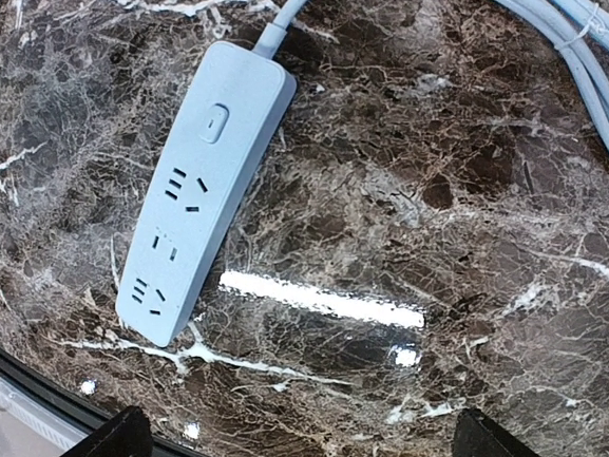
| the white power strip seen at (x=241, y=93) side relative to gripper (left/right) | left |
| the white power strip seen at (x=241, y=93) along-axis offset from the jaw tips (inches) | 4.1 |
